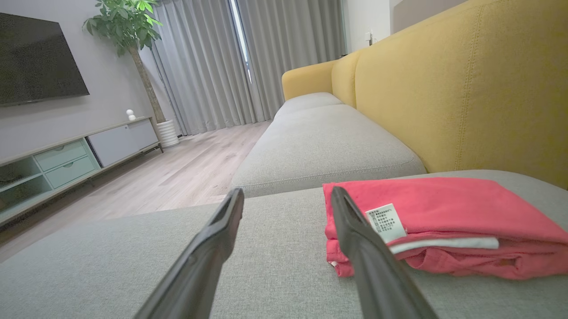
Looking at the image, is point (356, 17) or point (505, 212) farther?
point (356, 17)

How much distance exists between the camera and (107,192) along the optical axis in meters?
1.838

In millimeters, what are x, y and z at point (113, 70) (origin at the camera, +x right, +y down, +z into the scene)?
(-2157, -1347, 2677)

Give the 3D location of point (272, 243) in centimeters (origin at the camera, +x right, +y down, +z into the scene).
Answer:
(-1.6, 8.7, 28.5)

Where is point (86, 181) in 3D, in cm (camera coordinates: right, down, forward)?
(-205.4, 4.6, 220.3)

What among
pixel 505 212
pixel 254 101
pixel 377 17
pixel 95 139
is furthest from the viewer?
pixel 254 101

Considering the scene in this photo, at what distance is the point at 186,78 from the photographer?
351.7 cm

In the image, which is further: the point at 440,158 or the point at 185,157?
the point at 185,157

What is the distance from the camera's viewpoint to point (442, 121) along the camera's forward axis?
50.7cm

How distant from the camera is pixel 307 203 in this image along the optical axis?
37.2 cm

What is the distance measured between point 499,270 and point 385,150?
451 millimetres

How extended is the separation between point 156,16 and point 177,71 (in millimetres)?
806

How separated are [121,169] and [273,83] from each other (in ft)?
7.894

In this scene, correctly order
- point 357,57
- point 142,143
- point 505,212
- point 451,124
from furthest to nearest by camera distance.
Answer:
point 142,143 > point 357,57 > point 451,124 > point 505,212

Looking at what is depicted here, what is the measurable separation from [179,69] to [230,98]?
0.917 m

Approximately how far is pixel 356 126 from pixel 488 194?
0.638 metres

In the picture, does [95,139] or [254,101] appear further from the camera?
[254,101]

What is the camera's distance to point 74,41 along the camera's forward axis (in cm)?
221.0

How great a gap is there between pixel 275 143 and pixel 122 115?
9.344ft

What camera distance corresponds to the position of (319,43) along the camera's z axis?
10.398 feet

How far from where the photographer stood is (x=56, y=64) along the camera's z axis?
6.337ft

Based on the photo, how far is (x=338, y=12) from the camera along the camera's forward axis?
3.002 metres

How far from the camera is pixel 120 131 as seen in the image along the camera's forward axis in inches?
89.03
